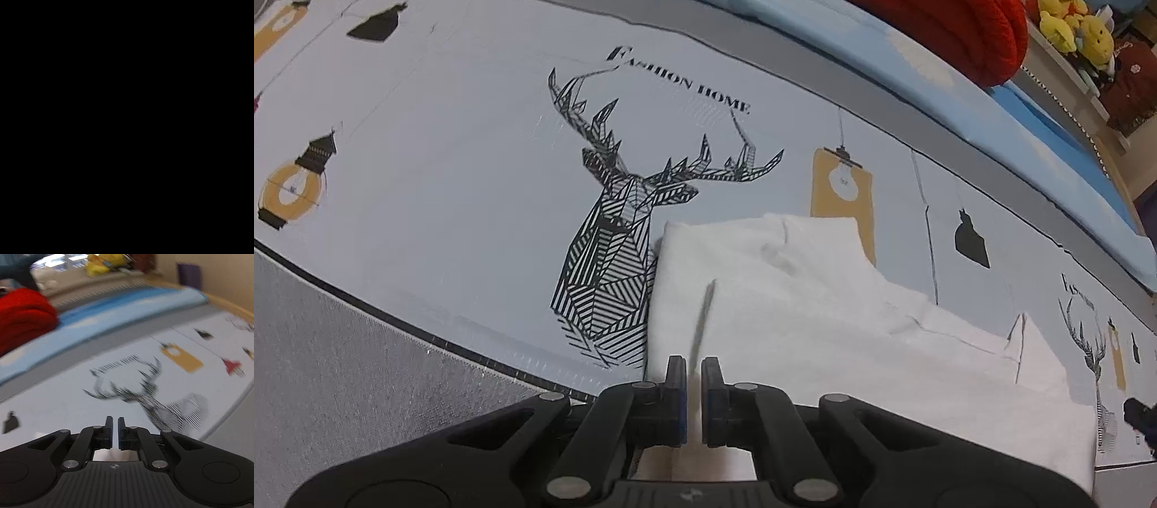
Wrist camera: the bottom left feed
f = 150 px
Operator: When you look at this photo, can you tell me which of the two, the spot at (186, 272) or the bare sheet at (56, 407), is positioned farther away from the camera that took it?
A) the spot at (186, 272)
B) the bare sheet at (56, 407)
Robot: A)
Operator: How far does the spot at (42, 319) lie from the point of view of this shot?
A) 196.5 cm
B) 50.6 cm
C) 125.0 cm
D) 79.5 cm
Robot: B)
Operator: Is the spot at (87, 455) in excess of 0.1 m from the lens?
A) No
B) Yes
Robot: A)
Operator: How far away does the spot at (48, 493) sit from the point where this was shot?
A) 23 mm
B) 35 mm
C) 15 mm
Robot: B)
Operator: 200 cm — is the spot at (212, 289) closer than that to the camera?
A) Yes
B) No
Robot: A)
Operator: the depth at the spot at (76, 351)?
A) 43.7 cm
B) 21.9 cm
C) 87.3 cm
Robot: A)
